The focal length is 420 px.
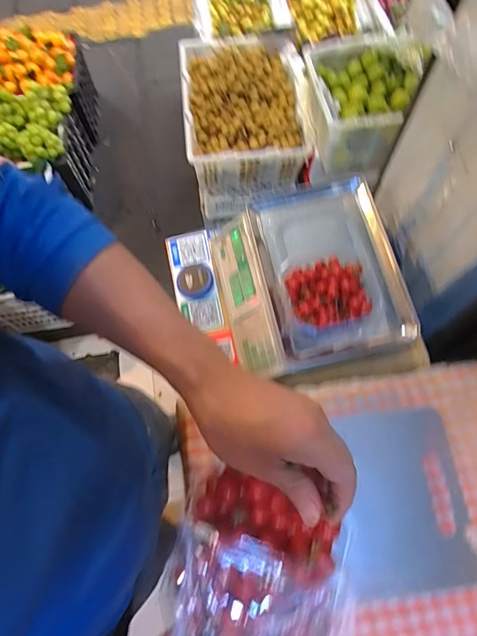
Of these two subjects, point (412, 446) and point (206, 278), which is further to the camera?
point (206, 278)

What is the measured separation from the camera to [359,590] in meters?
0.564

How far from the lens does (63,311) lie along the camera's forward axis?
1.156ft

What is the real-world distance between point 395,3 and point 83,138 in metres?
1.313

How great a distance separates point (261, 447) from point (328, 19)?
1823 mm

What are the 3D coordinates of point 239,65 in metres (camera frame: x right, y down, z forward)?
(0.003, -0.781, 1.289)

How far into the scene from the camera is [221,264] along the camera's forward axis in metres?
0.937

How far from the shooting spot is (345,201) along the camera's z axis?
2.626 feet

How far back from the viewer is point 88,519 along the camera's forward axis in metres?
0.331

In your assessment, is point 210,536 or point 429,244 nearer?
point 210,536

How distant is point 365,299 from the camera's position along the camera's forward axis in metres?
0.729

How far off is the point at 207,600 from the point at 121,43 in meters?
2.450

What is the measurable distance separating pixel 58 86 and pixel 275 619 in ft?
5.838

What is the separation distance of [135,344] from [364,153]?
39.67 inches

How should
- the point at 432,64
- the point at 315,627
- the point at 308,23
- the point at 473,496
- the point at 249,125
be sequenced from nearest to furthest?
the point at 315,627 < the point at 473,496 < the point at 432,64 < the point at 249,125 < the point at 308,23

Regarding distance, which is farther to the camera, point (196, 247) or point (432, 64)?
point (196, 247)

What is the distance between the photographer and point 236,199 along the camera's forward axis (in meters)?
1.327

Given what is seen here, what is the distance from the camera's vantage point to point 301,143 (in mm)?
1231

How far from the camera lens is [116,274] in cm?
33.5

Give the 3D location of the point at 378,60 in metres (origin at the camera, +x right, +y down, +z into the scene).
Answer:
(0.373, -0.684, 1.106)

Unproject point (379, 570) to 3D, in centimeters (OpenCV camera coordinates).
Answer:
(19.6, 35.1, 57.9)

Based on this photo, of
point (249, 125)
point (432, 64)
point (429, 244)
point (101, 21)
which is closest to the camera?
point (432, 64)

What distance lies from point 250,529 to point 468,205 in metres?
0.674
